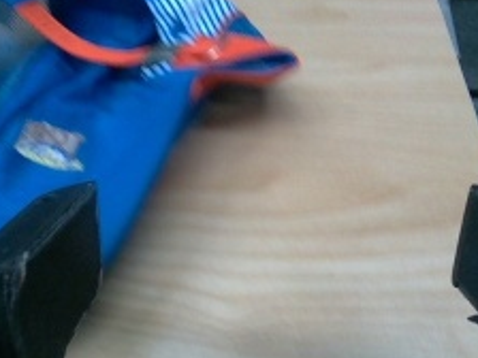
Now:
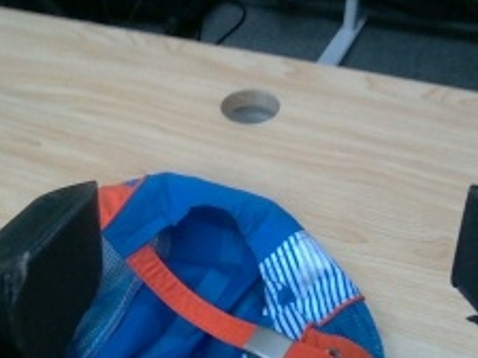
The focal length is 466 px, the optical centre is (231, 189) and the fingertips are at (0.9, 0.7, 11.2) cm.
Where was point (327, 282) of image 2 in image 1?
[212, 7]
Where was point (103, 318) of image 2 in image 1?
[2, 81]
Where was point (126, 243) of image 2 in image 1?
out of view
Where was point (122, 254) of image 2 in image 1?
[9, 2]
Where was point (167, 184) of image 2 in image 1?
out of view
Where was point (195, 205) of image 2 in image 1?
out of view
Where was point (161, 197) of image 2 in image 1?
out of view
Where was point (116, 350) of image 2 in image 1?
[18, 96]
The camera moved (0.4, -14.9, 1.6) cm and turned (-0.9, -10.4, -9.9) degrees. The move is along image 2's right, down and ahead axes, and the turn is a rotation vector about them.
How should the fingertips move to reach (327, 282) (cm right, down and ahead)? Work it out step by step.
Match in image 1: (212, 7)
Lens distortion: small
Corrected for the turn = (212, 7) rotated by (0.9, 10.4, 9.9) degrees = (330, 2)
Shift in y = 2 − 282 = -280 px
Pixels from centre = 2 − 189 = -187 px
Depth = (focal length × move down − pixels from centre × move ahead) ÷ shift = (466 × (-14.9) − (-187) × 1.6) ÷ (-280) = (-6943.4 − (-299.2)) ÷ (-280) = -6644.2 ÷ (-280) = 23.7 cm
Right of the camera = (x − centre x) × depth ÷ focal length = (327 − 231) × 23.7 ÷ 466 = 4.9 cm
Down from the camera = (y − centre y) × depth ÷ focal length = (282 − 189) × 23.7 ÷ 466 = 4.7 cm
From the fingertips = (right, down, depth) − fingertips = (4.9, 4.7, 23.7) − (0.9, 0.7, 11.2) = (4.0, 4.0, 12.5) cm
Between the fingers? no
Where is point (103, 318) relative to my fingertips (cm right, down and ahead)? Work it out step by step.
Match in image 1: (2, 81)
Lens distortion: small
Corrected for the turn = (2, 81) rotated by (0.9, 10.4, 9.9) degrees = (119, 52)
Shift in y = 52 − 318 = -266 px
Pixels from centre = 52 − 189 = -137 px
Depth = (focal length × move down − pixels from centre × move ahead) ÷ shift = (466 × (-14.9) − (-137) × 1.6) ÷ (-266) = (-6943.4 − (-219.2)) ÷ (-266) = -6724.2 ÷ (-266) = 25.3 cm
Right of the camera = (x − centre x) × depth ÷ focal length = (103 − 231) × 25.3 ÷ 466 = -6.9 cm
Down from the camera = (y − centre y) × depth ÷ focal length = (318 − 189) × 25.3 ÷ 466 = 7.0 cm
From the fingertips = (right, down, depth) − fingertips = (-6.9, 7.0, 25.3) − (0.9, 0.7, 11.2) = (-7.8, 6.3, 14.1) cm
Between the fingers? no
